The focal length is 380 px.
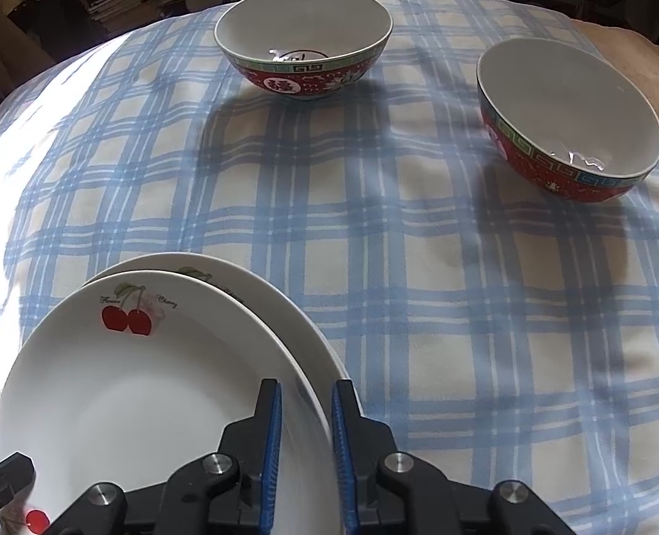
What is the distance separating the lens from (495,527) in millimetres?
58

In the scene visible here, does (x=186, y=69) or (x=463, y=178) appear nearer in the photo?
(x=463, y=178)

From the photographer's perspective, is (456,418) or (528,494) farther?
(456,418)

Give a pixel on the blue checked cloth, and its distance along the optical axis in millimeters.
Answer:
[487,329], 158 millimeters

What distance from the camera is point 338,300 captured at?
6.88 inches

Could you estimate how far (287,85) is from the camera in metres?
0.20

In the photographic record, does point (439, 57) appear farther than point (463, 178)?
Yes

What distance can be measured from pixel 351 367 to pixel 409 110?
16.2 cm

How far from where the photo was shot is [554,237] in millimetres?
173

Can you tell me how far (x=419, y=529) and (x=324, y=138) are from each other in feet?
0.67

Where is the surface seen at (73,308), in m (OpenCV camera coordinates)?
(-0.124, 0.018, 0.152)

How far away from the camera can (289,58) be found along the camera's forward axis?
24.9 cm

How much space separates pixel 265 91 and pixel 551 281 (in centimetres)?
21.9

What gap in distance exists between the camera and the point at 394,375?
15.4cm

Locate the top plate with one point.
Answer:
(158, 389)

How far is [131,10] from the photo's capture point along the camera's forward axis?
2.442 feet

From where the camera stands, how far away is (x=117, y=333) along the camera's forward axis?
0.505 ft

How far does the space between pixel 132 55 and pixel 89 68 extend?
72 mm

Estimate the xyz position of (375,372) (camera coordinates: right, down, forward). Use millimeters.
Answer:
(20, 45, 156)
